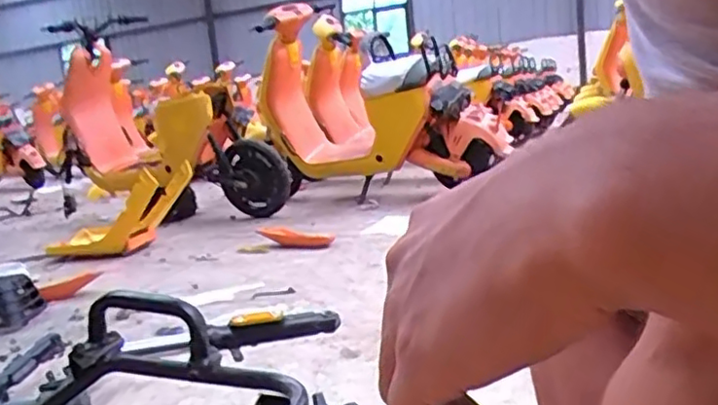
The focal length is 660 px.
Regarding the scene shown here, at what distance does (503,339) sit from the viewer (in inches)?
7.09

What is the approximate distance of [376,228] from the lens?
2.743 m

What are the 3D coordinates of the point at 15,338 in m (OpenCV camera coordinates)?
(-0.915, 0.361, 1.768)

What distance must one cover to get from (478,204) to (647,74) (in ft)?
0.479

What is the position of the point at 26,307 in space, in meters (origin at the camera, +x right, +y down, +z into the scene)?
(-0.985, 0.310, 1.970)

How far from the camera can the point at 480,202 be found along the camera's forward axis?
18.9 cm

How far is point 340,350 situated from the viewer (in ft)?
4.668

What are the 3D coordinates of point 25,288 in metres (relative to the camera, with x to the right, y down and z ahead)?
(-1.021, 0.264, 2.036)

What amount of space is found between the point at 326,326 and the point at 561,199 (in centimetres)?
83.3

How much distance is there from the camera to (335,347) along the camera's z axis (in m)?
1.445

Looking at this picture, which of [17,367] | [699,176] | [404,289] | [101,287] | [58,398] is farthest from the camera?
[101,287]

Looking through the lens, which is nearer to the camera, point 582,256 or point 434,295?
point 582,256

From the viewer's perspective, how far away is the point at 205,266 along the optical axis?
244.5cm

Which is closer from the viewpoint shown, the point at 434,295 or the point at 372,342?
the point at 434,295

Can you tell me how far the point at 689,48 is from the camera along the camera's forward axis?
26.2 centimetres

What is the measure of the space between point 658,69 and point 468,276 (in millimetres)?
154

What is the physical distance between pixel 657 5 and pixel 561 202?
14.8 centimetres

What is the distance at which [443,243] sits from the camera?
0.200m

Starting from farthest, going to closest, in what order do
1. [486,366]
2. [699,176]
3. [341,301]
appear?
[341,301] > [486,366] > [699,176]

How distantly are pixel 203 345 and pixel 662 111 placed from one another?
0.565 metres

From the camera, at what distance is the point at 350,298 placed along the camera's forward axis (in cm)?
183.9

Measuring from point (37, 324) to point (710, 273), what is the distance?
6.691 ft

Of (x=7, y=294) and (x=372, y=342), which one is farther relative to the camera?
(x=7, y=294)
